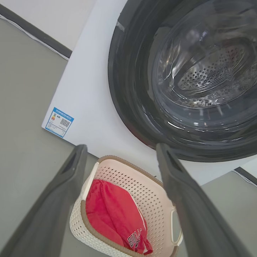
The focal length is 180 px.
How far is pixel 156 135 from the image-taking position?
0.496 m

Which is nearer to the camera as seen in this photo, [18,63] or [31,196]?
[31,196]

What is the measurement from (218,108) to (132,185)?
1.156ft

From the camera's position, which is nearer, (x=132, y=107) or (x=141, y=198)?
(x=132, y=107)

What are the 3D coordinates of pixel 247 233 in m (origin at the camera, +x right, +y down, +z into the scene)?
(0.643, 0.564, 0.943)

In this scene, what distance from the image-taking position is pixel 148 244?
50.6 centimetres

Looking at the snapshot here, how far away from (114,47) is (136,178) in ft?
1.306

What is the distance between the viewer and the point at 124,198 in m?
0.541

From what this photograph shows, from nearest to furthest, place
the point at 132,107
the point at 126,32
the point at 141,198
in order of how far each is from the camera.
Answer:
1. the point at 126,32
2. the point at 132,107
3. the point at 141,198

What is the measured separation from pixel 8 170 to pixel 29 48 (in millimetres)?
618

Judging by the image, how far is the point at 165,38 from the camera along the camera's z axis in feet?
1.190

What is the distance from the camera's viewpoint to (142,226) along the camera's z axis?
51.6 cm

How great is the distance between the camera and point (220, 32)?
0.365m

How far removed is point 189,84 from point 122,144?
0.271 metres

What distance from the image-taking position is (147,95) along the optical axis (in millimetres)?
439

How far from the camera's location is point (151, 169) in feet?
2.089

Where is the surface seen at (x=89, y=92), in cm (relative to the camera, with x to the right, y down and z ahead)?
(-10.3, -9.6, 45.9)

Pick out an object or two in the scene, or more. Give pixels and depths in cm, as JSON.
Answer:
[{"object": "basket", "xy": [124, 178], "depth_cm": 56.8}]
